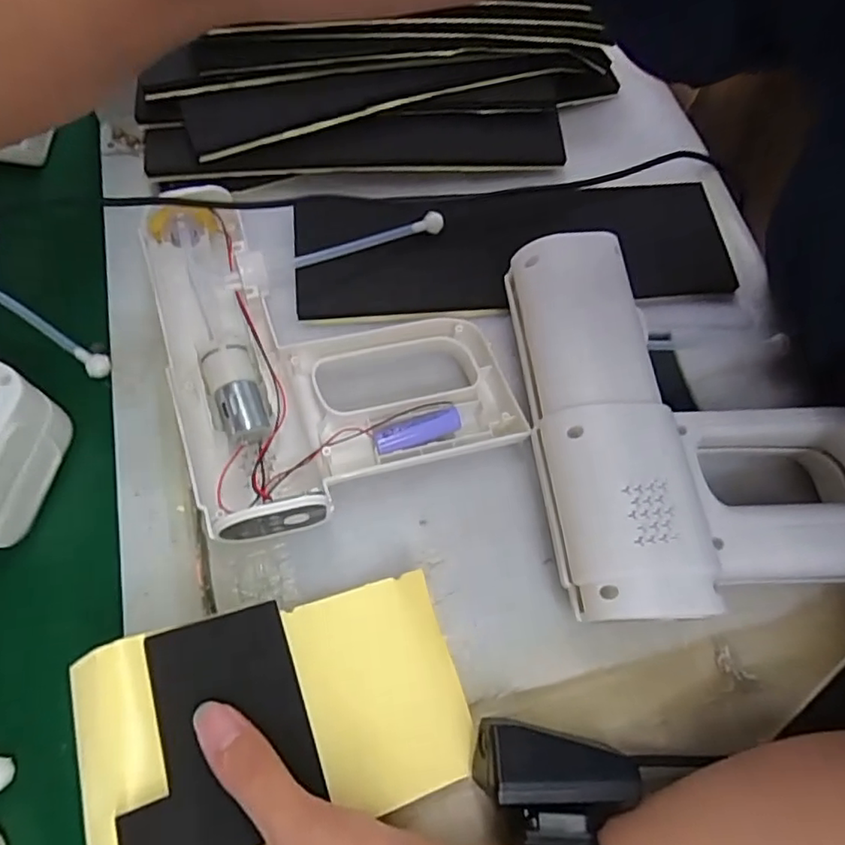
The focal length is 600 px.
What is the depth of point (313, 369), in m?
0.340
